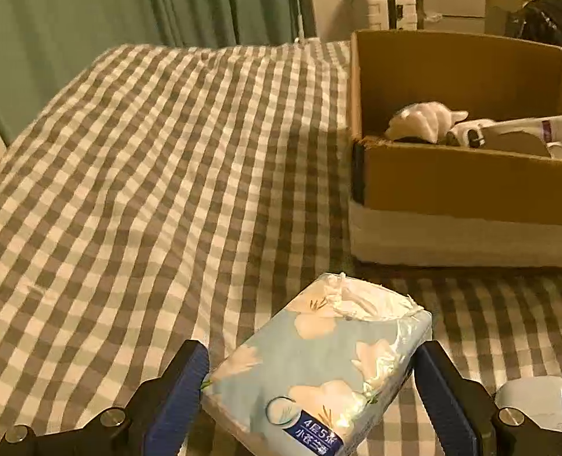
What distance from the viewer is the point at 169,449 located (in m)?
0.07

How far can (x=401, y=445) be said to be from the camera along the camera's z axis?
146 mm

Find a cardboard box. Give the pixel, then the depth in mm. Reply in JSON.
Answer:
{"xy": [499, 193], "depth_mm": 152}

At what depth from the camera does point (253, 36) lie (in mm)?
1995

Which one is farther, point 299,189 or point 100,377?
point 299,189

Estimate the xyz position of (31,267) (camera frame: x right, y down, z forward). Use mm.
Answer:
(-138, 19, 162)

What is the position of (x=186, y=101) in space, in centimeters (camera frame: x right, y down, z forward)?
(-8.9, -11.8, 31.2)

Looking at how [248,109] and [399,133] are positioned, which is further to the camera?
[248,109]

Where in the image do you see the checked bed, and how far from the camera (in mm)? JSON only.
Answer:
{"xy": [121, 205], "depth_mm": 208}

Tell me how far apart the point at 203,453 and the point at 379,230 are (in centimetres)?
14.1

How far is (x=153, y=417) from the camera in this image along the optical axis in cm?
7.4

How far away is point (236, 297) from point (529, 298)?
18.7cm

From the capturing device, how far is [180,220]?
238 millimetres

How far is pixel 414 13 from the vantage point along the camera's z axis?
143.8 cm

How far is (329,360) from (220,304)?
10.8cm

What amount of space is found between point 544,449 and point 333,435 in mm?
55

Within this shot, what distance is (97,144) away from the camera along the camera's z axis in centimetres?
23.3

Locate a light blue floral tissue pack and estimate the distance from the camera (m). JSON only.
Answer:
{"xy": [319, 382], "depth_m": 0.096}

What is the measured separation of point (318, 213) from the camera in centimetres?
26.2

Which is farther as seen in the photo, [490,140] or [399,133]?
[399,133]
